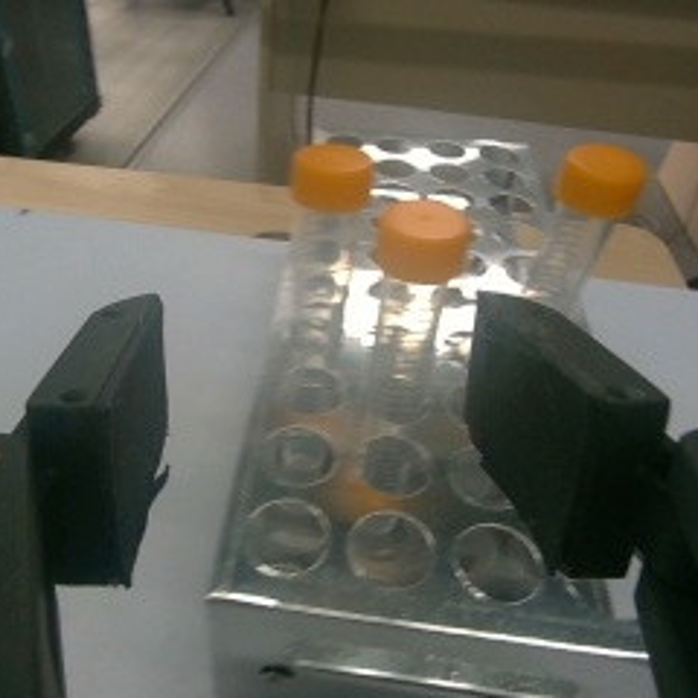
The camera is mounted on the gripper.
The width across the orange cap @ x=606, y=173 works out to 1.9 centimetres.
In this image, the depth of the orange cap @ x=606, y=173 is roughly 16.2 centimetres.
